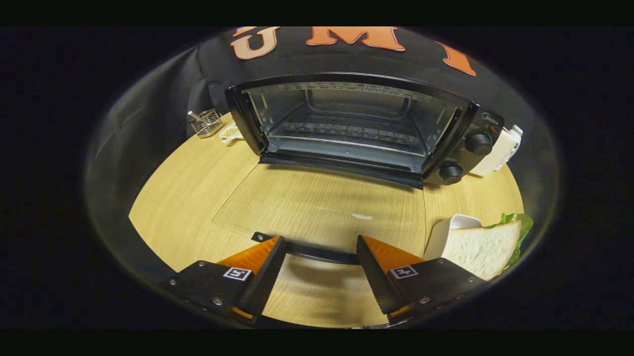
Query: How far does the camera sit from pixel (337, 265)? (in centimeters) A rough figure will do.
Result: 19
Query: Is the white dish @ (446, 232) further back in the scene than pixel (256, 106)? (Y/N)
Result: N
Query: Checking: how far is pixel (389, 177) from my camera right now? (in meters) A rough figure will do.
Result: 0.24
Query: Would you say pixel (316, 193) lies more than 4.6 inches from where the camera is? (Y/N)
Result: Y
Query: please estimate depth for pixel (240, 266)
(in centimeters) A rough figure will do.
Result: 9
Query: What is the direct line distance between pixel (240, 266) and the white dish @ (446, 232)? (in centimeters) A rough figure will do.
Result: 23
